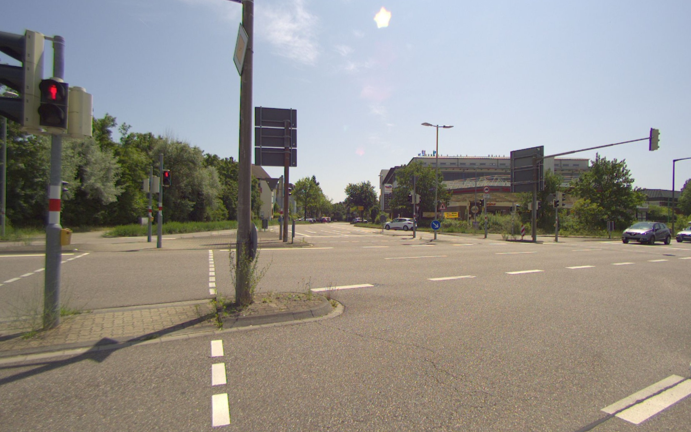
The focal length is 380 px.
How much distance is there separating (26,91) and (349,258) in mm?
8871

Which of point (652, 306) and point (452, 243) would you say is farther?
point (452, 243)

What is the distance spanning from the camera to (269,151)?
1952 cm

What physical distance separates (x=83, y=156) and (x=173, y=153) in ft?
41.2

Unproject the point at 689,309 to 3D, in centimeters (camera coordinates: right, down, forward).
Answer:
(583, 152, 643)

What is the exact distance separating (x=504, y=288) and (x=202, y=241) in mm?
12604

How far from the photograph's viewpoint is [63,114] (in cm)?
473

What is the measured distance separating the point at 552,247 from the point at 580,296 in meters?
12.2

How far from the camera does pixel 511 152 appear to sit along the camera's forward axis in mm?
28997

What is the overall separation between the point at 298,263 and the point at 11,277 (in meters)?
6.10

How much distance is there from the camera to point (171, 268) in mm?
8912

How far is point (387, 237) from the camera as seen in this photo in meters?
22.8

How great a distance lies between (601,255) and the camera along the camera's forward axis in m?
15.5

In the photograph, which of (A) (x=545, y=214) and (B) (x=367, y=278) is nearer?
(B) (x=367, y=278)

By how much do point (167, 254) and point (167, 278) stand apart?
14.3 feet

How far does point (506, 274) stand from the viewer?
965cm

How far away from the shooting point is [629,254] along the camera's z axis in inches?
630

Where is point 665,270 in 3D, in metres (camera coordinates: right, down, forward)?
(9.46, 1.56, 11.21)

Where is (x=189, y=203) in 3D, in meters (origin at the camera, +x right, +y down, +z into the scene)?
(-18.63, -1.48, 44.71)

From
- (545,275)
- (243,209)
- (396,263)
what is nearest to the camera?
(243,209)

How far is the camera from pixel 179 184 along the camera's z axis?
139ft

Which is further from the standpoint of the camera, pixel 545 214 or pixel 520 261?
pixel 545 214

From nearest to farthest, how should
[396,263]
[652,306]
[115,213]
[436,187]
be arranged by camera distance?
[652,306] < [396,263] < [115,213] < [436,187]
